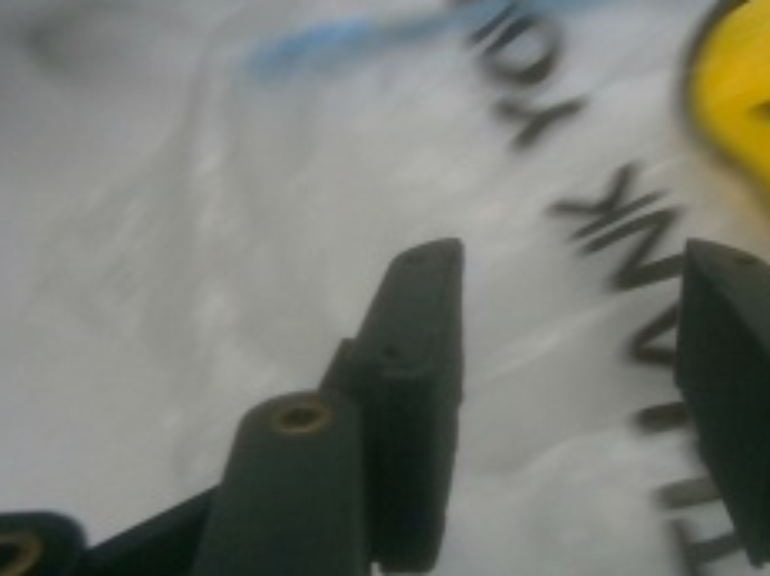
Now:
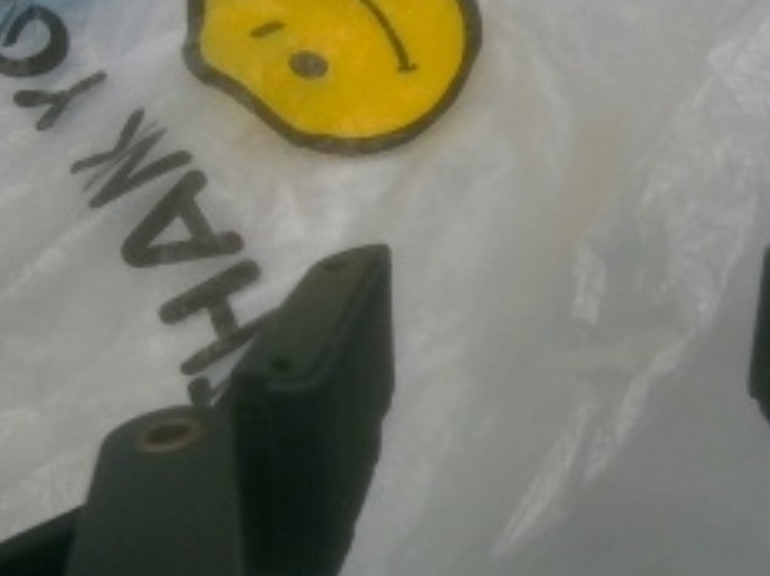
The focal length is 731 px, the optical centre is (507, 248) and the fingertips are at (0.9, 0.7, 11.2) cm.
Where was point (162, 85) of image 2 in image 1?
[656, 142]
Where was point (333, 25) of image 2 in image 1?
out of view
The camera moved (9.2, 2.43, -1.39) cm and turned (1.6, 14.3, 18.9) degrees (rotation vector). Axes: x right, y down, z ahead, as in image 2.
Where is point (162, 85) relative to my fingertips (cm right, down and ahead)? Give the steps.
Same point in image 1: (656, 142)
Lens distortion: small
Corrected for the turn = (656, 142) rotated by (-1.6, -14.3, -18.9) degrees = (436, 152)
Disparity in x = 436 − 162 = 274 px
Pixels from centre = 436 − 507 = -71 px
Depth = (focal length × move right − pixels from centre × move ahead) / disparity = (731 × 9.2 − (-71) × (-1.39)) / 274 = (6725.2 − 98.69) / 274 = 6626.51 / 274 = 24.2 cm
Right of the camera = (x − centre x) × depth / focal length = (162 − 507) × 24.2 / 731 = -11.4 cm
Down from the camera = (y − centre y) × depth / focal length = (85 − 248) × 24.2 / 731 = -5.4 cm
Offset = (right, down, depth) − fingertips = (-11.4, -5.4, 24.2) − (0.9, 0.7, 11.2) = (-12.3, -6.1, 13.0) cm
Between the fingers? no
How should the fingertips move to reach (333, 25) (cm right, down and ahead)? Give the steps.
Same point in image 1: out of view, so can't triangulate
Depth by eye ≈ 23.9 cm
Right of the camera = (x − centre x) × depth / focal length = (333 − 507) × 23.9 / 731 = -5.7 cm
Down from the camera = (y − centre y) × depth / focal length = (25 − 248) × 23.9 / 731 = -7.3 cm
Offset = (right, down, depth) − fingertips = (-5.7, -7.3, 23.9) − (0.9, 0.7, 11.2) = (-6.6, -8.0, 12.7) cm
Between the fingers? no
